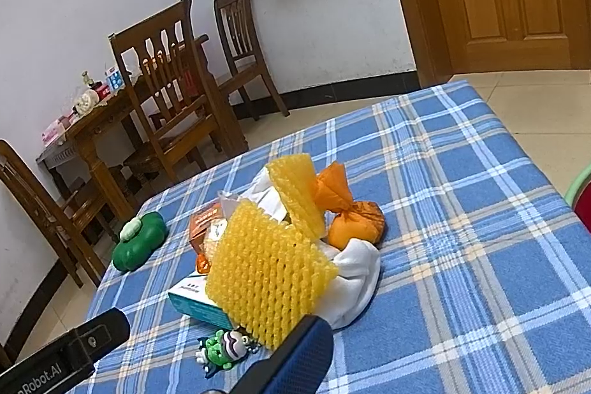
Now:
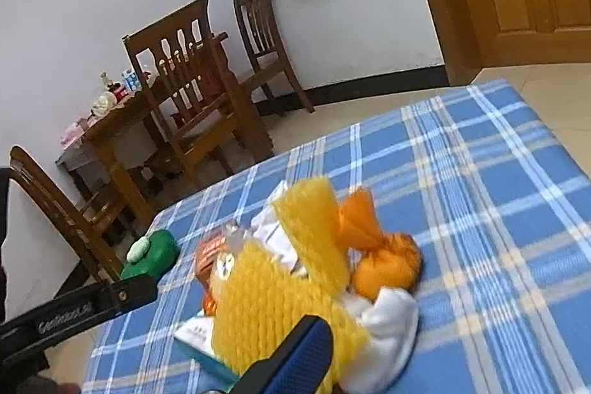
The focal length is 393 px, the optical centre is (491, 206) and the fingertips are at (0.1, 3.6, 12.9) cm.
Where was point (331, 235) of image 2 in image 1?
[311, 194]
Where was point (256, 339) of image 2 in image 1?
[246, 277]
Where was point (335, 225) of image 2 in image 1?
[314, 188]
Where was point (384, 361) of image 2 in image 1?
[351, 297]
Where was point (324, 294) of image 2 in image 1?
[304, 237]
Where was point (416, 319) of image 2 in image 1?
[378, 267]
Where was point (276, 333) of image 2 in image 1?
[263, 271]
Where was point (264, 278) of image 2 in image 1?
[257, 224]
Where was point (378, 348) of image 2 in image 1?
[346, 285]
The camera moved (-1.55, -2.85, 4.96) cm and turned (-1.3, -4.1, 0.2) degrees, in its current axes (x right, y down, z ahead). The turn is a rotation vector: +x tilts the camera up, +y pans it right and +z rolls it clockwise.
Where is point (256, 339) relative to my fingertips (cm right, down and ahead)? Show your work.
Match in image 1: (246, 277)
Lens distortion: too large to triangulate
Estimated depth: about 16.7 cm
Right of the camera: about -12.1 cm
Down from the camera: about 6.9 cm
Offset = (right, down, depth) - fingertips = (-12.1, 6.9, 16.7) - (0.1, 3.6, 12.9) = (-12.2, 3.3, 3.8) cm
If I closed now, would that point be between the fingertips? no
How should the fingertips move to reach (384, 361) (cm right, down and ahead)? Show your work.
Match in image 1: (351, 297)
Lens distortion: too large to triangulate
Estimated depth: about 18.7 cm
Right of the camera: about -5.6 cm
Down from the camera: about 8.0 cm
Offset = (right, down, depth) - fingertips = (-5.6, 8.0, 18.7) - (0.1, 3.6, 12.9) = (-5.7, 4.4, 5.8) cm
If I closed now, would that point be between the fingertips? no
